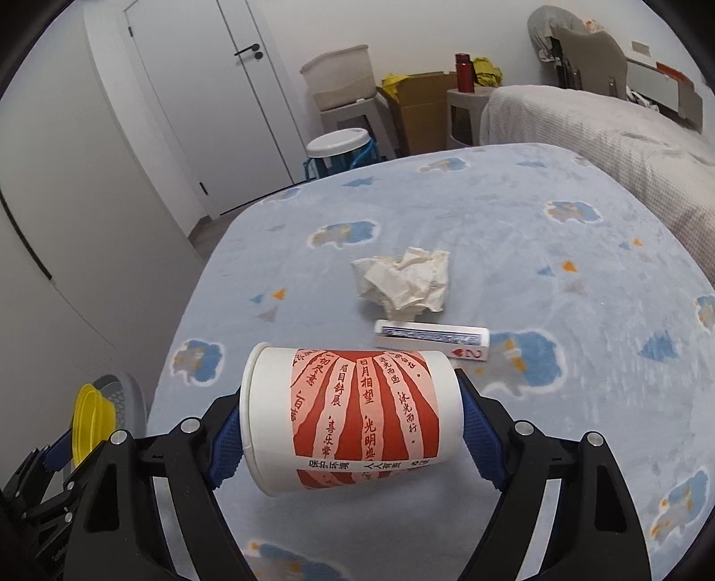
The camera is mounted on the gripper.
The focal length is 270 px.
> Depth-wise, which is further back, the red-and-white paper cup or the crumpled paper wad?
crumpled paper wad
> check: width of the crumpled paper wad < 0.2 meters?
Yes.
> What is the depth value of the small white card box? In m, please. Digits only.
0.188
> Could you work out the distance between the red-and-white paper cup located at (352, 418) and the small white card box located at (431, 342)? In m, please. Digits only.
0.119
